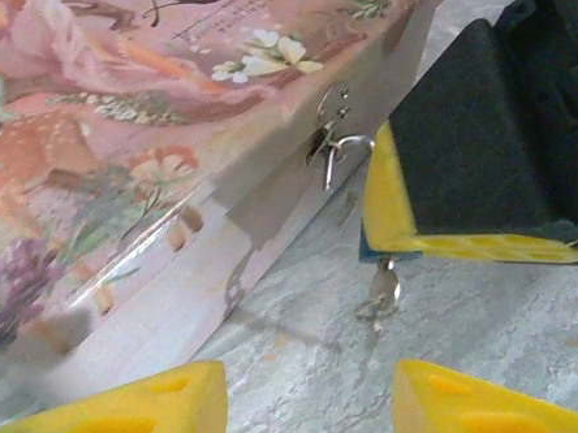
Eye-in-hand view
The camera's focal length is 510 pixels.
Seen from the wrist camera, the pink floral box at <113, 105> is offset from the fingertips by 2.4 in to the left.
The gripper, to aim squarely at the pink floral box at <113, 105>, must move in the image up.
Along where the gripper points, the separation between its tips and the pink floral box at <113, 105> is 3.3 in.
